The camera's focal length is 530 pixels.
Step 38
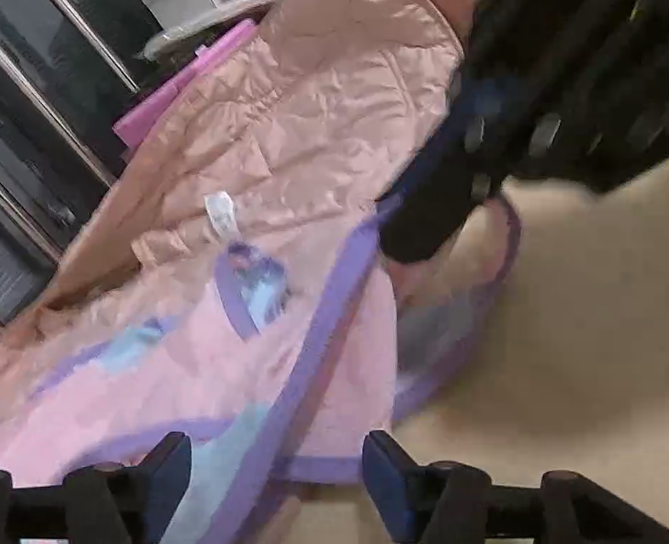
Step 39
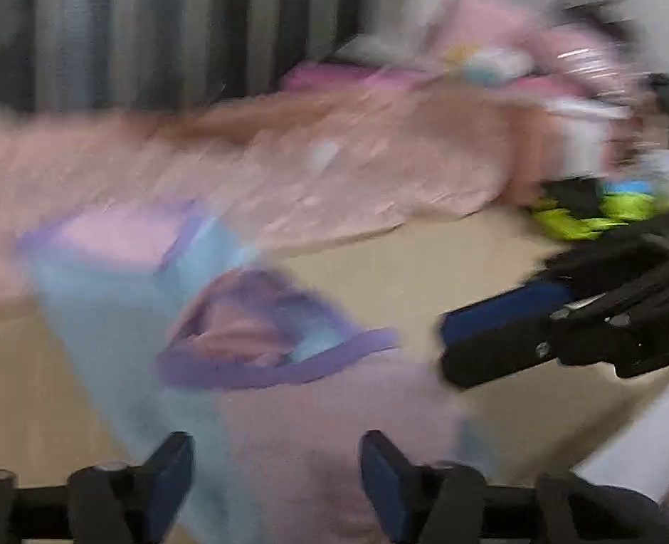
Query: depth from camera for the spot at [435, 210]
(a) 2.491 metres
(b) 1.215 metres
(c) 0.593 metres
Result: (c) 0.593 metres
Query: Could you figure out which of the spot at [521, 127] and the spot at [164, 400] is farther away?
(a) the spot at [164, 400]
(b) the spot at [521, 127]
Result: (b) the spot at [521, 127]
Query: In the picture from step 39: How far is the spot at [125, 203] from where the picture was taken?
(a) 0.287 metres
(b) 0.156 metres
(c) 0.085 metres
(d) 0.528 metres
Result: (d) 0.528 metres
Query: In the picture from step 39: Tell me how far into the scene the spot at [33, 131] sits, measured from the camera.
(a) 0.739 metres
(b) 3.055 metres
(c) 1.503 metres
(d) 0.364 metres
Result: (a) 0.739 metres
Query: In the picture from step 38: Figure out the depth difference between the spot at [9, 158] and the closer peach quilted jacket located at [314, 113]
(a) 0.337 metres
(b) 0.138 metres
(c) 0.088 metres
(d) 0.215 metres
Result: (d) 0.215 metres
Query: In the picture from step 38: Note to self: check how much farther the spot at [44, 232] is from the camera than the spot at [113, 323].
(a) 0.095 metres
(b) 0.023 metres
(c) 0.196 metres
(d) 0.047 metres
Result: (c) 0.196 metres
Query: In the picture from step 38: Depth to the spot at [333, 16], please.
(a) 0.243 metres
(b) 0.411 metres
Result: (b) 0.411 metres
